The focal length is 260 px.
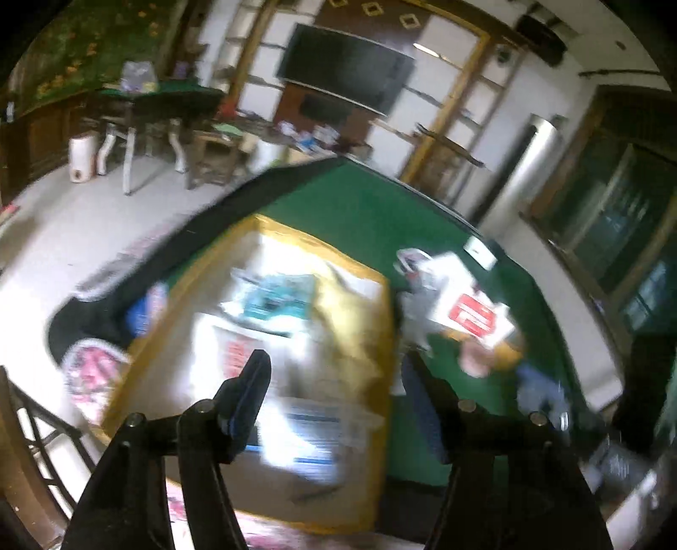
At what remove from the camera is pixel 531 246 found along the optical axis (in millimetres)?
1815

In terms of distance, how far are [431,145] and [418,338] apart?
2.535m

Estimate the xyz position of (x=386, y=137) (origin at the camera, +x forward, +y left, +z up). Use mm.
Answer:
(2372, -520, 1551)

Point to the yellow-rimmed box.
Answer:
[376, 322]

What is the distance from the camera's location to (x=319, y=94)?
7.479ft

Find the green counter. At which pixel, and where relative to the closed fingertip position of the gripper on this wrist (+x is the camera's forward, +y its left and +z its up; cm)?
(339, 210), offset (38.1, -0.7, 18.7)

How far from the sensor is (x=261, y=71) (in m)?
2.239

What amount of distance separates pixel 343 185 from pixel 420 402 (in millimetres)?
622

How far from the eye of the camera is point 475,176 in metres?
2.229

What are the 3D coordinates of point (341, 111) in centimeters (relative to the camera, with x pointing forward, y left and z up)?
(233.2, -6.0, 185.6)

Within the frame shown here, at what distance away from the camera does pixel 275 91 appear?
7.764 ft

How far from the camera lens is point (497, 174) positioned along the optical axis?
6.960 ft

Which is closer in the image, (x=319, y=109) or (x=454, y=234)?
(x=454, y=234)

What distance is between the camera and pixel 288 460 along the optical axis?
166 millimetres

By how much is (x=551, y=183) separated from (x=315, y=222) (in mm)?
2509

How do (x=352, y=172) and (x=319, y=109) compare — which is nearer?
(x=352, y=172)

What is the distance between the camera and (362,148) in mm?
2457

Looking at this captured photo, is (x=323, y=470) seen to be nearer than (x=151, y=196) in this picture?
Yes

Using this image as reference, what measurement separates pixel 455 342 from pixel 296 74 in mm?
3056
